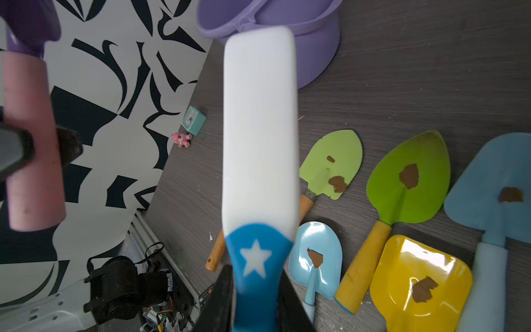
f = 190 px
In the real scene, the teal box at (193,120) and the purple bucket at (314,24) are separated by 14.5 inches, point to point.
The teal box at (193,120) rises 1.3 inches from the tabletop.
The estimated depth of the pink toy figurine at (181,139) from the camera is 20.7 inches.
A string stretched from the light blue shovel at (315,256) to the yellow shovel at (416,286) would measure 4.2 inches.
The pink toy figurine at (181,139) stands 1.5 inches high.
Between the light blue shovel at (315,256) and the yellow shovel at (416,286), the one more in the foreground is the yellow shovel.
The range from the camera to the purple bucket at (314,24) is 9.4 inches.
